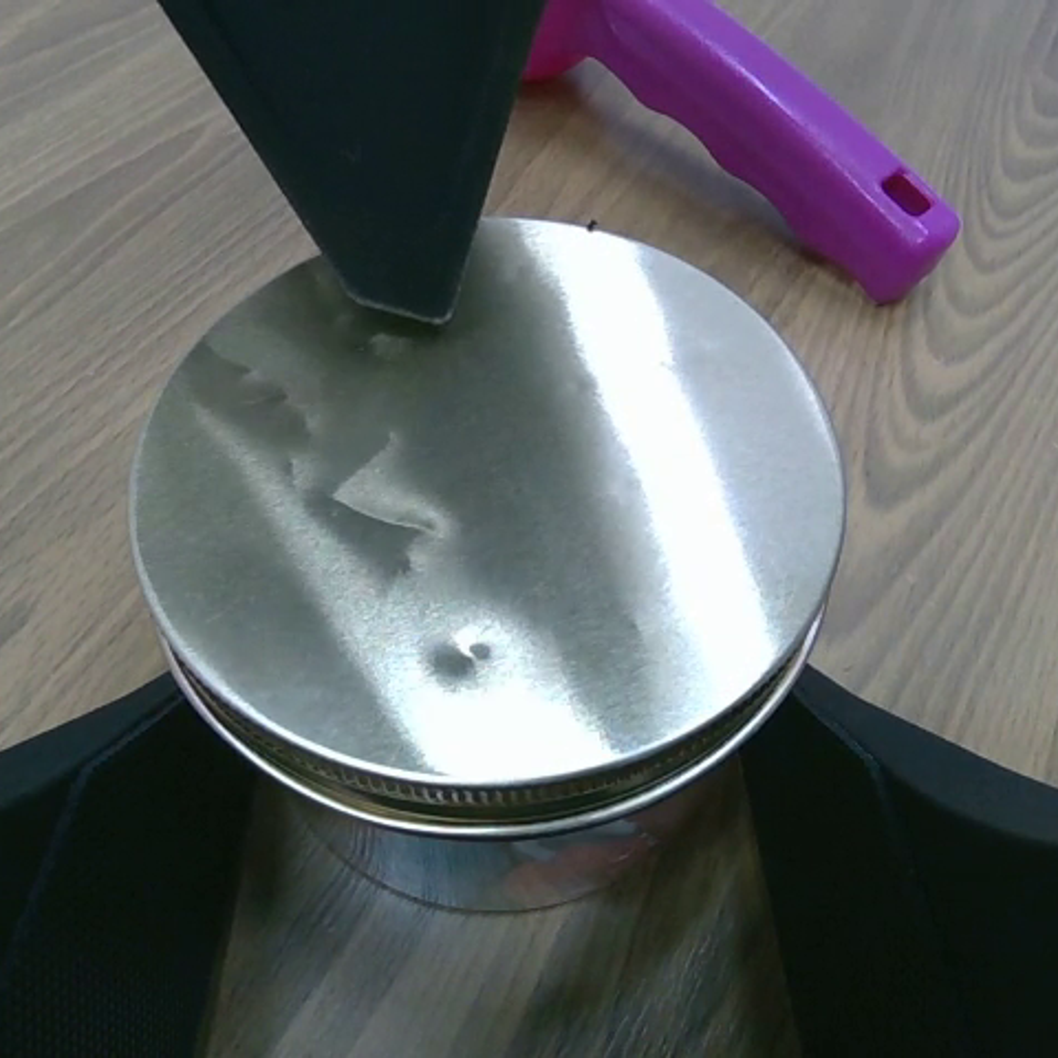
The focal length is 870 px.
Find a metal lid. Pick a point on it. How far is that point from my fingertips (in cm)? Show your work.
Where the fingertips would meet: at (500, 648), depth ≈ 14.9 cm
Metal lid: at (483, 571), depth ≈ 9.0 cm
Ahead = object depth - fingertip depth = 9.0 - 14.9 = -5.9 cm
Right of the fingertips ≈ 0.1 cm
Down from the fingertips ≈ -1.5 cm
Total distance = sqrt(ahead^2 + right^2 + down^2) = sqrt((-5.9)^2 + 0.1^2 + (-1.5)^2) = 6.1 cm
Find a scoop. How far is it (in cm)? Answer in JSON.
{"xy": [686, 56], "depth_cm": 21.5}
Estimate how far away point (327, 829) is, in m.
0.13
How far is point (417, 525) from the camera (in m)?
0.09
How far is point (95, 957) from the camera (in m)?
0.09
